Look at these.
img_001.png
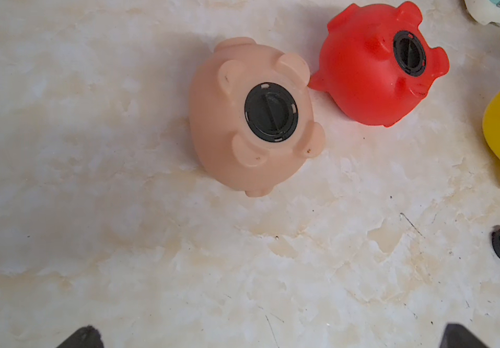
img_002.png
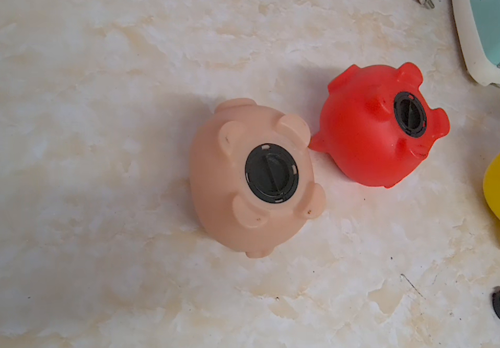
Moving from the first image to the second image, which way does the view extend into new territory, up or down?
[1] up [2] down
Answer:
[1]
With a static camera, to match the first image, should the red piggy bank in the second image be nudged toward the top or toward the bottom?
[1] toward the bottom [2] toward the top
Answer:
[2]
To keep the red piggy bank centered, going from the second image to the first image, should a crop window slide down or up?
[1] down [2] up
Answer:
[2]
